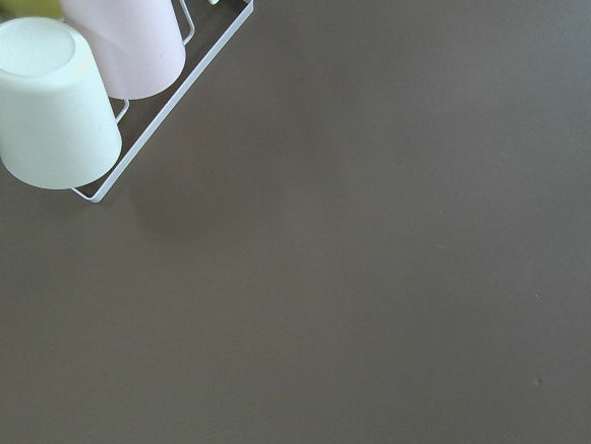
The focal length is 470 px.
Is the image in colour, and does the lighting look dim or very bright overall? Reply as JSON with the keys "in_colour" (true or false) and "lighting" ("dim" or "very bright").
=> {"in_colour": true, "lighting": "dim"}
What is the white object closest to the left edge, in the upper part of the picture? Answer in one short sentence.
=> It is an upside-down white cup.
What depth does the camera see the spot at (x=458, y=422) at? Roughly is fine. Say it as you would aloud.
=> three hundred ninety-one millimetres
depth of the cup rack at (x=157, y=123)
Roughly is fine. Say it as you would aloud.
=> four hundred thirteen millimetres
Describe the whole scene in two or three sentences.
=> A plain dark grey-brown surface fills most of the view. In the upper left corner, pale cups sit upside down on a white wire rack, with part of a yellow-green item showing at the top edge.
